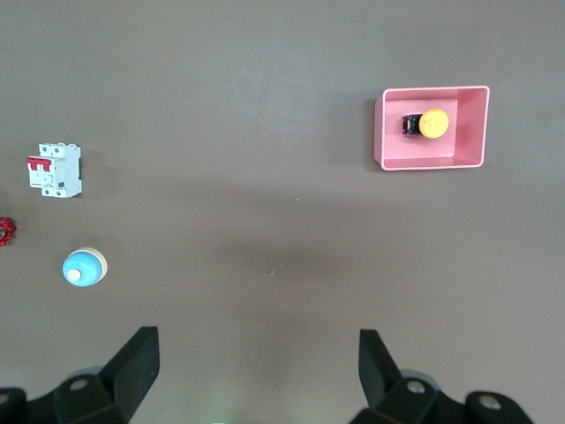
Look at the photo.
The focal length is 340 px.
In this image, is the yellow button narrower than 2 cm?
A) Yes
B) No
B

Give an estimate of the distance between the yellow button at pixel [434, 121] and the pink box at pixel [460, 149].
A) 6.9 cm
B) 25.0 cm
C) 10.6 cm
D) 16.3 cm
C

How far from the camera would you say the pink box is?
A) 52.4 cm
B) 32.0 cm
A

